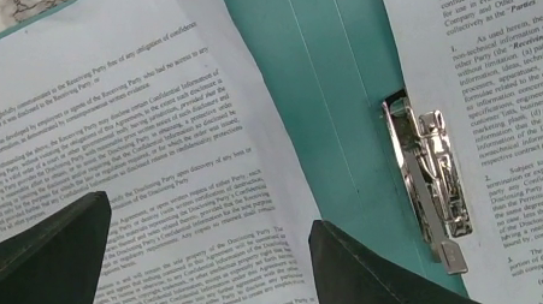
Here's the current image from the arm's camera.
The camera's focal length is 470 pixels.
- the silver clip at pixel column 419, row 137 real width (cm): 2.7
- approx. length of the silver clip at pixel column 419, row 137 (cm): 9.1
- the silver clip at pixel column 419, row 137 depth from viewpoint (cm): 23.8
